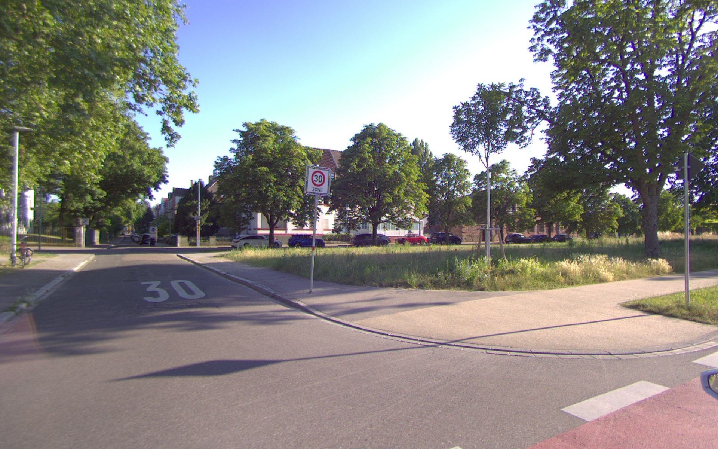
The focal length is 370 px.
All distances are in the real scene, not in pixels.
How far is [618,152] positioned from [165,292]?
21.7 meters

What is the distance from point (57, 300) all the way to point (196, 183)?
137 feet

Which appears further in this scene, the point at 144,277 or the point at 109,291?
the point at 144,277

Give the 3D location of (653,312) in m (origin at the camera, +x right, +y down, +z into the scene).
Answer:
(5.36, 1.51, 6.75)

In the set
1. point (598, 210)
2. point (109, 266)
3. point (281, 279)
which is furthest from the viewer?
point (598, 210)

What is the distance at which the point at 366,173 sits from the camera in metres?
42.7

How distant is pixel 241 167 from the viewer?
2964cm

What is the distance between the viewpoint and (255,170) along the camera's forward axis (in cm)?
2960

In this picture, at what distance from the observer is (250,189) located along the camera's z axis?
97.7 feet

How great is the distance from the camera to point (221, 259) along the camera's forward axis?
18.7 meters

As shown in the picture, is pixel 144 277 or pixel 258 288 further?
pixel 144 277

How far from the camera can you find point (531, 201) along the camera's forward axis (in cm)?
5167

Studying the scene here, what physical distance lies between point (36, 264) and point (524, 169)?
2106cm

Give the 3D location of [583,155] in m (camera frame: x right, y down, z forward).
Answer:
(12.22, -3.82, 20.32)

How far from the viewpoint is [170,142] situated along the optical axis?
14064 mm

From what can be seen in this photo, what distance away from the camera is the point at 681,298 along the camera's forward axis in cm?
735

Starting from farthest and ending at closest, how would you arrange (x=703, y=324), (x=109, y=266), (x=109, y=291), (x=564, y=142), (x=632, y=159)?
1. (x=564, y=142)
2. (x=632, y=159)
3. (x=109, y=266)
4. (x=109, y=291)
5. (x=703, y=324)

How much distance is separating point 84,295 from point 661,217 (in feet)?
270

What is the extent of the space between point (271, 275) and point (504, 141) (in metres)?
8.68

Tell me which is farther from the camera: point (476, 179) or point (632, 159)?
point (476, 179)

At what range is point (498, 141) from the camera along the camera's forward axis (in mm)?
12115

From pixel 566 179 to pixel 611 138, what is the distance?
104 inches

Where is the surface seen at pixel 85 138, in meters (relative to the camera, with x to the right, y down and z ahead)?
(-13.14, -4.06, 17.52)
